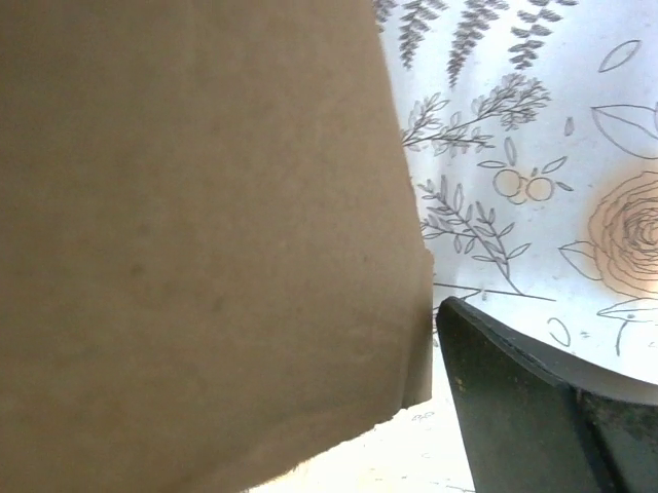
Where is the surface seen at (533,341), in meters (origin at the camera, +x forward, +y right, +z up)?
(0.101, 0.046, -0.022)

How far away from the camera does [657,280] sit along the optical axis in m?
0.142

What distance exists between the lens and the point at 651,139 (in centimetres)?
13.9

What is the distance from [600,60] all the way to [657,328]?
3.45 inches

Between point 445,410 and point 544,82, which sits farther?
point 445,410

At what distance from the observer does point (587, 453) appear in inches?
2.60

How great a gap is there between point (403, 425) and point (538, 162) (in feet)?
0.367

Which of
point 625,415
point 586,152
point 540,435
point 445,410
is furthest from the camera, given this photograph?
point 445,410

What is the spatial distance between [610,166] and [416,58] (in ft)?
0.246

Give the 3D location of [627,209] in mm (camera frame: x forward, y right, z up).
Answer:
(143, 96, 12)

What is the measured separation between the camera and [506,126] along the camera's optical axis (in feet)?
0.505

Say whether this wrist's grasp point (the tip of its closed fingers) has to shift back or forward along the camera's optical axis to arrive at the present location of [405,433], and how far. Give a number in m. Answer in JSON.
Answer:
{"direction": "forward", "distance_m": 0.030}

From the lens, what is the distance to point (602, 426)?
0.062 meters

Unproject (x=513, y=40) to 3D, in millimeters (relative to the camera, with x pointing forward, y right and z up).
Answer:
(150, 62, 69)

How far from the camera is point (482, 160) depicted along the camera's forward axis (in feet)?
0.517

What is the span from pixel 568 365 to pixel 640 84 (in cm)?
10.2

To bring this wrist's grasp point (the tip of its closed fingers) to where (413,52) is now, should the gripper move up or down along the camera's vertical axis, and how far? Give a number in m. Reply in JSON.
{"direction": "up", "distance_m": 0.091}

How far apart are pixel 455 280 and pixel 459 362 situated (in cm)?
4.4

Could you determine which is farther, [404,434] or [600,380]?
[404,434]

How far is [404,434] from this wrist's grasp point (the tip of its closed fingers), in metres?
0.072

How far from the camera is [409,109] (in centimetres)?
16.5

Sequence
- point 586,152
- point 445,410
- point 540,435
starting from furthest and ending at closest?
1. point 445,410
2. point 586,152
3. point 540,435

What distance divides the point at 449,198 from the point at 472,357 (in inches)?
2.62

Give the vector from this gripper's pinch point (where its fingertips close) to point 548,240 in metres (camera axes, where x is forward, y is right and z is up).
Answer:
(0.003, 0.078, 0.022)

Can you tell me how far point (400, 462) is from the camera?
0.181 metres

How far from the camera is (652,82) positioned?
0.450 ft
